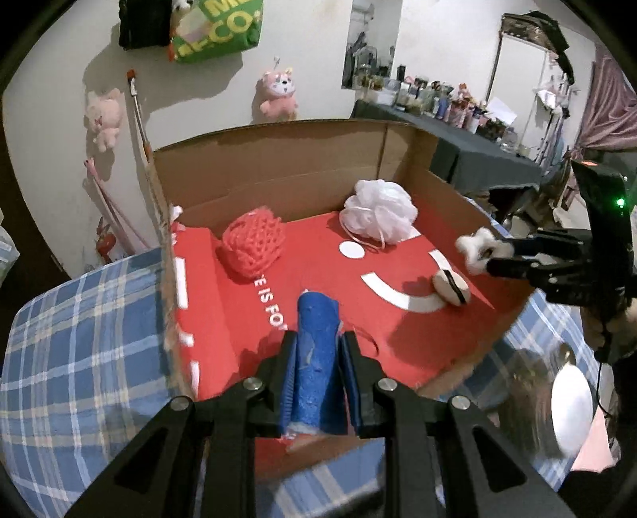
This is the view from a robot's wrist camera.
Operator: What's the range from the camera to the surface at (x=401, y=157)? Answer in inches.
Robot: 12.5 in
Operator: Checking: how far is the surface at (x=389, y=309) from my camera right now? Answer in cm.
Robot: 24.5 cm
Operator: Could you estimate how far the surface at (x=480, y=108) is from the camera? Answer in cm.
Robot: 87.2 cm
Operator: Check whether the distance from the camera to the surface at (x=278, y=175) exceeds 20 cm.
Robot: Yes
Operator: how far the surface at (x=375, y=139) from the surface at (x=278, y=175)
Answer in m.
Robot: 0.138 m
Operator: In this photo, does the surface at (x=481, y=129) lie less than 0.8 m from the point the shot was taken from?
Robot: No
